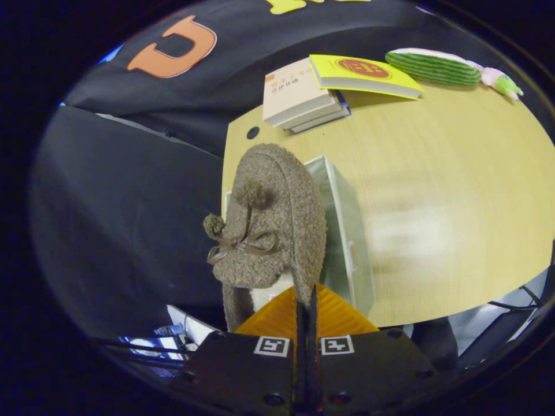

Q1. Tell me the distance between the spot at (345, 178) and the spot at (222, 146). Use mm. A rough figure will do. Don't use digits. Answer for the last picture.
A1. Seven hundred fifty-seven millimetres

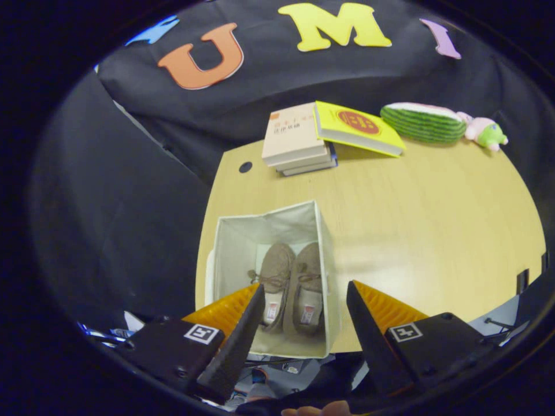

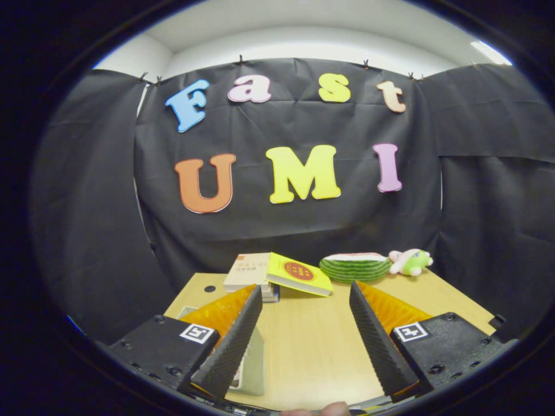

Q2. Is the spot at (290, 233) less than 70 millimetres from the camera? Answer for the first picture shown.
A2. No

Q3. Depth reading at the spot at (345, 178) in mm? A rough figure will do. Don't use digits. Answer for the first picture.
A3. Three hundred seventy-four millimetres

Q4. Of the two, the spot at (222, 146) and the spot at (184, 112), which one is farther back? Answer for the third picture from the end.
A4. The spot at (222, 146)

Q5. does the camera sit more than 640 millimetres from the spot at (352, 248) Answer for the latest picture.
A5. Yes

